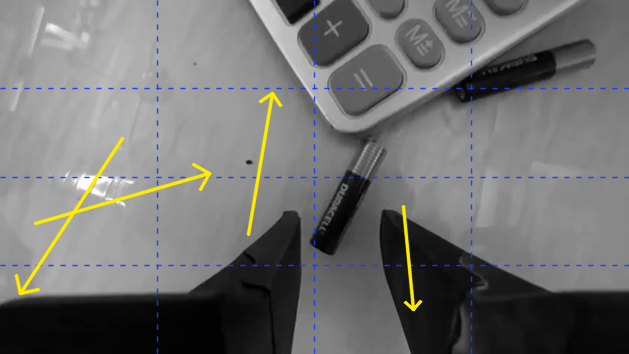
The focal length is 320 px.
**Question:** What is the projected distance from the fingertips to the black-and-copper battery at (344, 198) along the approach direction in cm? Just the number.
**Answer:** 0.9

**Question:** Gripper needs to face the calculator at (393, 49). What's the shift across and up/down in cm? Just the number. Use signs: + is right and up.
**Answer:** 1.6, 5.8

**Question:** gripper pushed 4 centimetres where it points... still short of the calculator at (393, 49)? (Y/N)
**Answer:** N

